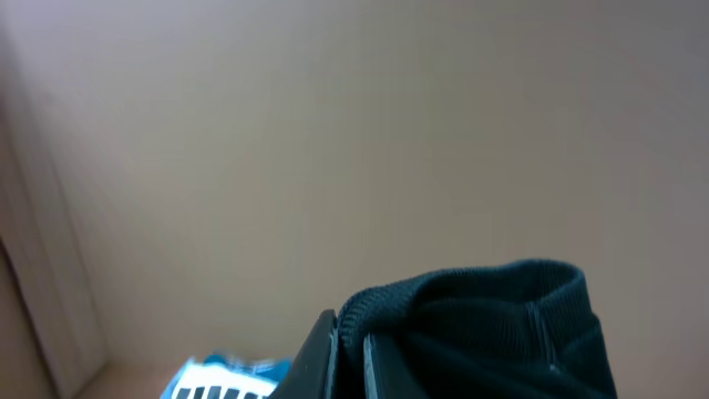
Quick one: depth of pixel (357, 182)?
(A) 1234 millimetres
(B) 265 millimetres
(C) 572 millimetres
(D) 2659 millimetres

C

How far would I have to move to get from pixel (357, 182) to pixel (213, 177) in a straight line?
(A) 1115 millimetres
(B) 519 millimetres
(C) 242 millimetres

C

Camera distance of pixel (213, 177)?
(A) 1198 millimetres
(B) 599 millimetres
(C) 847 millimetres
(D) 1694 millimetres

B

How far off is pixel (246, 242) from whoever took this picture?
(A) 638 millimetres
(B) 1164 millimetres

A

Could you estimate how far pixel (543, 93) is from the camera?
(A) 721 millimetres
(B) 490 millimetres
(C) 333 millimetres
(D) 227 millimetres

B

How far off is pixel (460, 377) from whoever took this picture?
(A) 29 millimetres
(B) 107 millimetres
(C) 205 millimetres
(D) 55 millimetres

B

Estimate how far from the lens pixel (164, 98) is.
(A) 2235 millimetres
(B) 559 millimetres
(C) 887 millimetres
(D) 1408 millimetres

B

